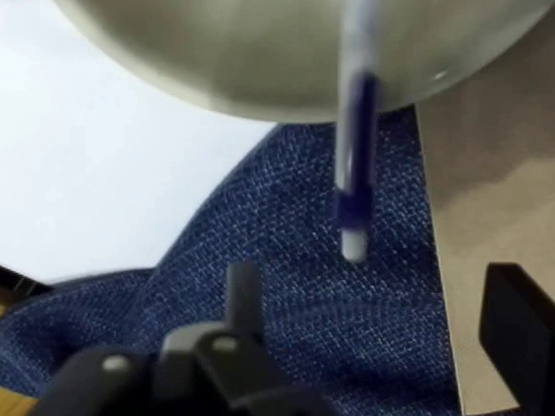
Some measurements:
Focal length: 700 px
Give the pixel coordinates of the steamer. I don't see any steamer in this image.
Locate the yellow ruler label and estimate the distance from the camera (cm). There isn't a yellow ruler label in this view.
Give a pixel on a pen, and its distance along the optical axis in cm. (x=360, y=54), 18.4 cm
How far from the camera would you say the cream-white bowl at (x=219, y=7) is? 18.1 cm
